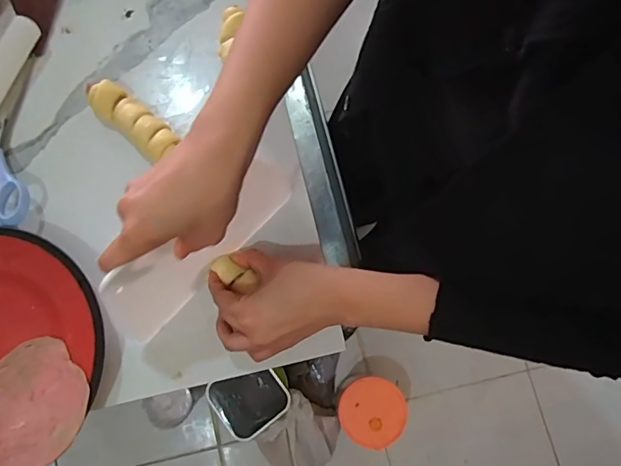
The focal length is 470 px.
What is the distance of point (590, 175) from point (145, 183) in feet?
0.817

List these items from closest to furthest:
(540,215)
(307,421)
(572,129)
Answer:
(572,129) → (540,215) → (307,421)

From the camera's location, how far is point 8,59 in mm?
446

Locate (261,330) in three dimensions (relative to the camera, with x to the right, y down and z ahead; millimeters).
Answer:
(-40, 77, 373)

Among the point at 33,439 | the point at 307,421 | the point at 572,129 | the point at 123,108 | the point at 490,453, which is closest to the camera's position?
the point at 572,129

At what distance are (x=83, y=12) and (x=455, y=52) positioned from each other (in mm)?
403

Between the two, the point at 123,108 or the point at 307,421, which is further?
the point at 307,421

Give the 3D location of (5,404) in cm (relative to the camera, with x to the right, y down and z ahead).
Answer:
(-26.2, 14.7, 38.8)

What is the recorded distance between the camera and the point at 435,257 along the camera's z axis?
0.365m

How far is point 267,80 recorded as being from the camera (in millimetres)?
306

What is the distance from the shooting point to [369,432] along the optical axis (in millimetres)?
1081

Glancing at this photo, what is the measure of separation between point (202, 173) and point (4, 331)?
27.1 cm

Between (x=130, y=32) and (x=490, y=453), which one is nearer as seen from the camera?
(x=130, y=32)

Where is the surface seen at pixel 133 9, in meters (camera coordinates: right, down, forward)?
(-0.185, -0.232, 0.480)

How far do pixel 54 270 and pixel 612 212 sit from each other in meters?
0.410

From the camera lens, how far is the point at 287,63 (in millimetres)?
312

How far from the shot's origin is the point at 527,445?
1259 millimetres

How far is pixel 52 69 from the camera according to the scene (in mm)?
460

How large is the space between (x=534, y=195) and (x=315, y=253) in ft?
0.695

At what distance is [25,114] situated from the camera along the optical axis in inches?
17.57

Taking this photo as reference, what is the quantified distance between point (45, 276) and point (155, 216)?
185 mm

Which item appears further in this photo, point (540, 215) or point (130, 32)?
point (130, 32)

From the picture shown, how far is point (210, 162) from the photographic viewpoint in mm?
294
